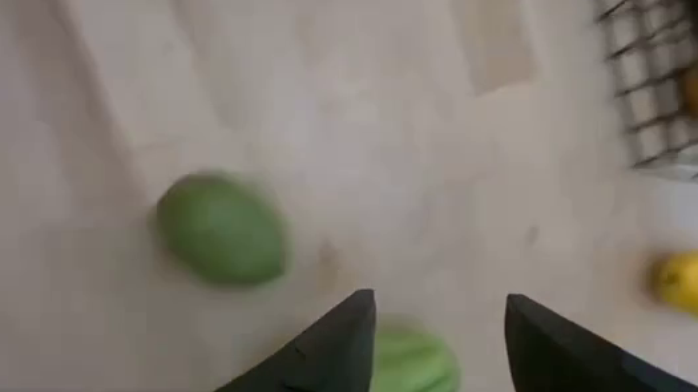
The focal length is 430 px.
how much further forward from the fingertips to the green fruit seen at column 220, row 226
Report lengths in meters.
0.071 m.
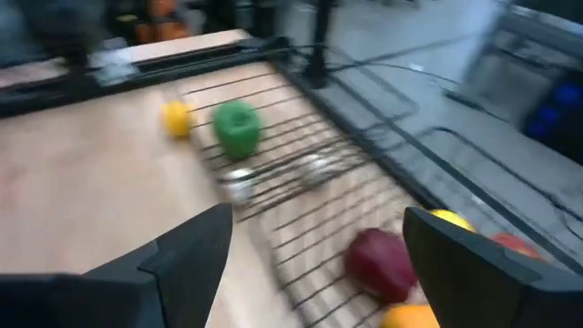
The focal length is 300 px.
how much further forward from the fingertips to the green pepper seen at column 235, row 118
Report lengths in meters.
0.327 m.
